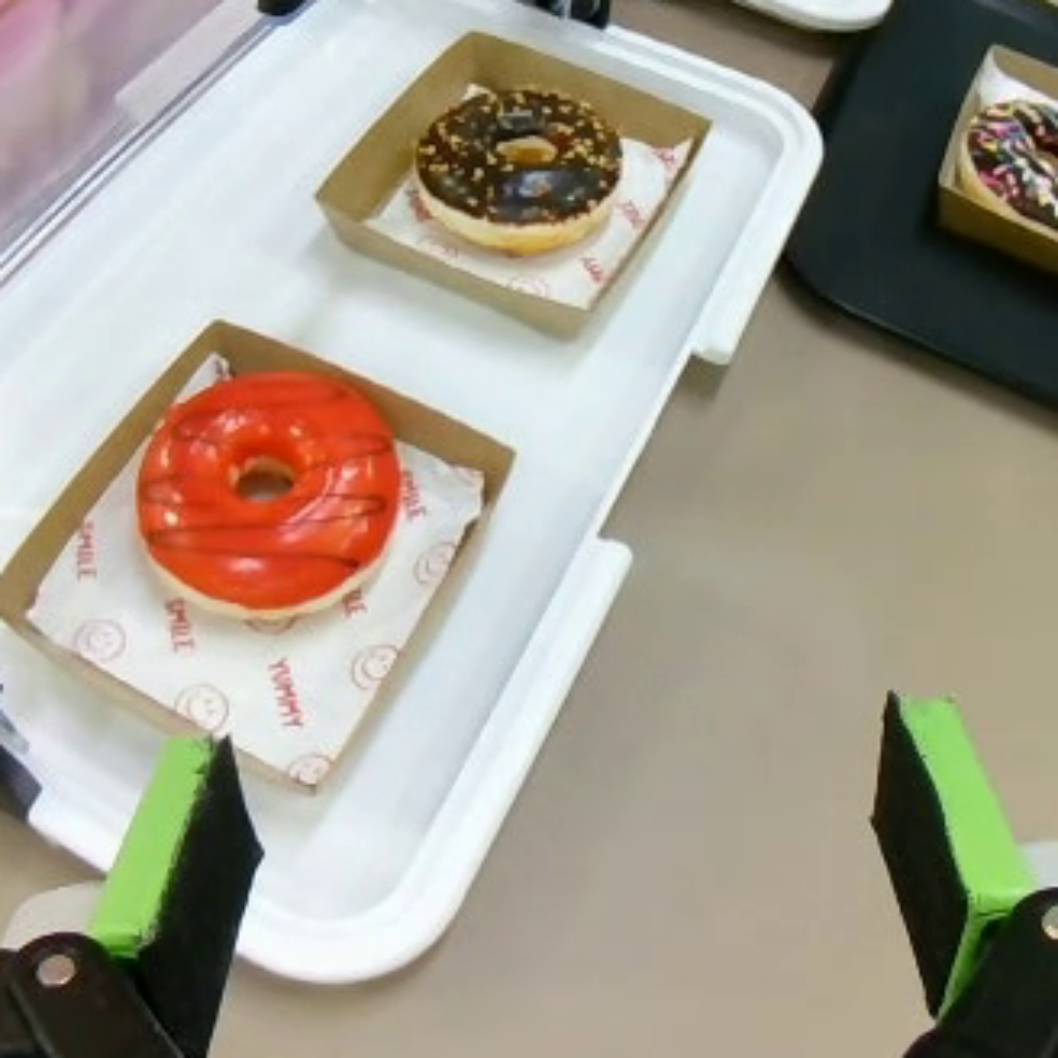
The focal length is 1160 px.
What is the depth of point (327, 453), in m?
0.395
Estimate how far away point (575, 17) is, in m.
0.571
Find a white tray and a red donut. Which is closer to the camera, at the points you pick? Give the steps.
White tray: at (198, 233), depth ≈ 50.3 cm
Red donut: at (272, 475), depth ≈ 39.9 cm
Depths: 39.9 < 50.3
Closer: red donut
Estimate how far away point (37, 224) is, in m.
0.262
